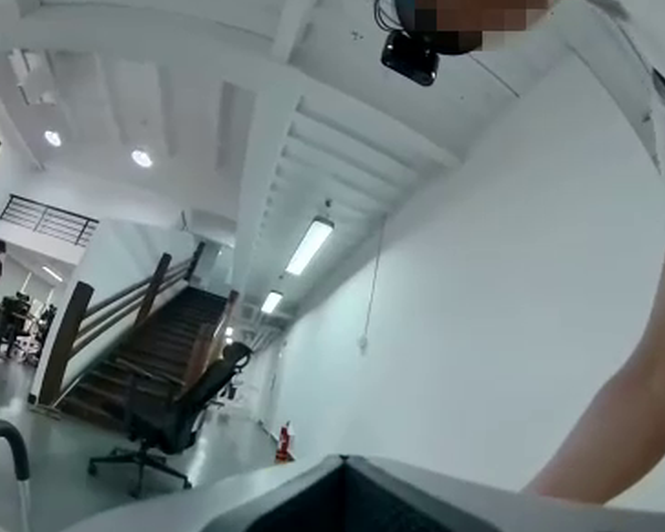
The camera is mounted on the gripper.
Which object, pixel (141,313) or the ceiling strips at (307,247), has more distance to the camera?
pixel (141,313)

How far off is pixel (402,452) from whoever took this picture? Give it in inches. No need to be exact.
46

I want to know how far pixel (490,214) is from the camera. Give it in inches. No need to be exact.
51

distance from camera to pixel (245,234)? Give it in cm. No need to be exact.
309

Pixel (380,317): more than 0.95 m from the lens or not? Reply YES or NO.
YES.

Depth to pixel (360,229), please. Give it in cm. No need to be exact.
289

